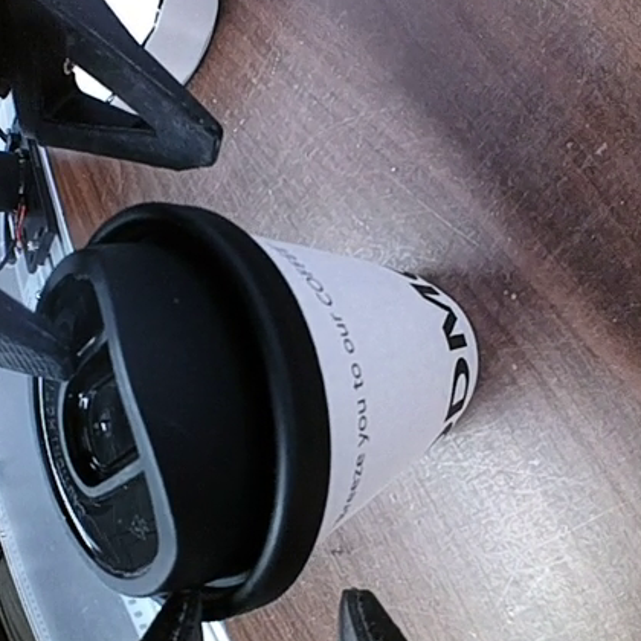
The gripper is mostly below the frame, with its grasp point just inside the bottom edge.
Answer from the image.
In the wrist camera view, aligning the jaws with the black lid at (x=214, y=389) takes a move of 0.9 centimetres to the left and 4.9 centimetres up.
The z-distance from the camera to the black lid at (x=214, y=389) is 7.7 centimetres.
